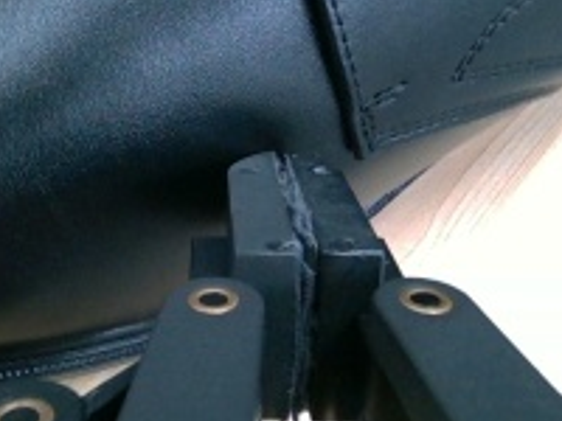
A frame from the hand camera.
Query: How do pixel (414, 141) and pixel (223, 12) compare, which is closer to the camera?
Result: Pixel (223, 12) is closest.
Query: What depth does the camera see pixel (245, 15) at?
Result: 10.1 cm.
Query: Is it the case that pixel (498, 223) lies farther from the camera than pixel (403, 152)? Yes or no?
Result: Yes
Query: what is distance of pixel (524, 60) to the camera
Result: 14.3 cm.
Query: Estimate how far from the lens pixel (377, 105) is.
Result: Maybe 12.4 cm.
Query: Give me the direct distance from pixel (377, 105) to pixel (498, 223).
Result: Roughly 8.7 cm.
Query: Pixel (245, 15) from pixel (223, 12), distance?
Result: Close to 0.4 cm.
